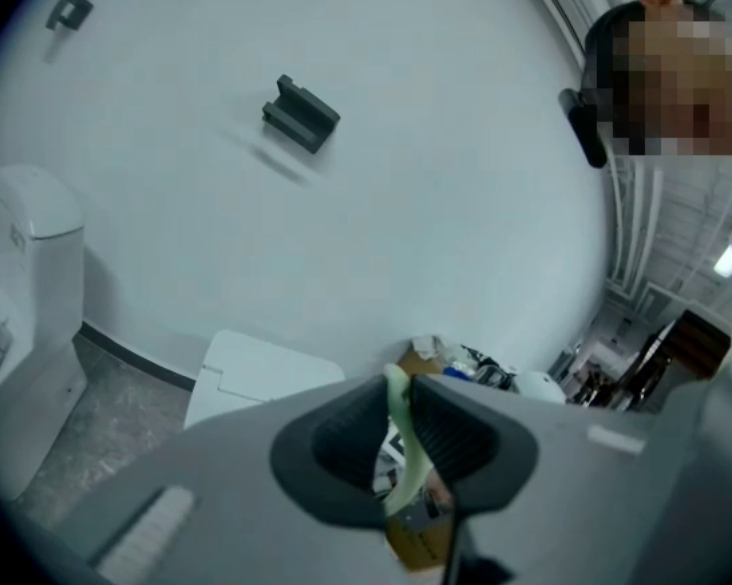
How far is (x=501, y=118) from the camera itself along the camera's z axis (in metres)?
0.494

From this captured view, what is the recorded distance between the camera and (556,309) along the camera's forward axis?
129.6 centimetres

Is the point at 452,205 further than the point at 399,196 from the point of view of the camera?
Yes

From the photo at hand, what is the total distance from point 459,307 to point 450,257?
0.274 m

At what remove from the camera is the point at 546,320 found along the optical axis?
4.291 feet

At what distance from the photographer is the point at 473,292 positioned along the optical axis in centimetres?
85.2

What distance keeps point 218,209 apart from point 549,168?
1.374 metres

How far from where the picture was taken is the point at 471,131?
1.666 ft

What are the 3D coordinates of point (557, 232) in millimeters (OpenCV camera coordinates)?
(1149, -352, 864)

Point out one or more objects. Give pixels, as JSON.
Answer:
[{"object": "thin green strip", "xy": [411, 450]}]

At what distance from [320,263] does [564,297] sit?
197.8cm

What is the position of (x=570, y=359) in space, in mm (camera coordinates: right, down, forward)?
(3007, 1095, 2062)

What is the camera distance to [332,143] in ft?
1.510

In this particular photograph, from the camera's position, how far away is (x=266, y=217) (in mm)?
512

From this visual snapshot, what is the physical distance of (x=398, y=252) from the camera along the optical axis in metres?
0.661

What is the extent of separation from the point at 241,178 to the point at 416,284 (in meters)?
0.657

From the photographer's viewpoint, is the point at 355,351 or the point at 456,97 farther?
the point at 355,351

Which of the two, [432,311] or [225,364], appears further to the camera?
[432,311]
